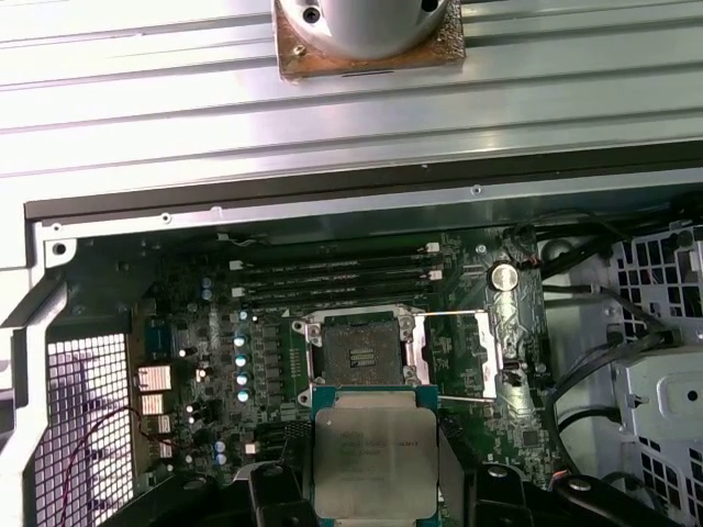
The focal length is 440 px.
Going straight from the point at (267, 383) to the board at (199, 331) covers 2.6 inches.
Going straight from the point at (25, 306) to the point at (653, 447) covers 16.0 inches.
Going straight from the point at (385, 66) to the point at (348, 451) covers 12.4 inches.
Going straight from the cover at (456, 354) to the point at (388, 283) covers 2.9 inches.
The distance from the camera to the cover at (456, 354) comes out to 13.1 inches.
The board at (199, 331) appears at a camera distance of 13.2 inches.
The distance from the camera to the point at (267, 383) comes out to 12.9 inches.
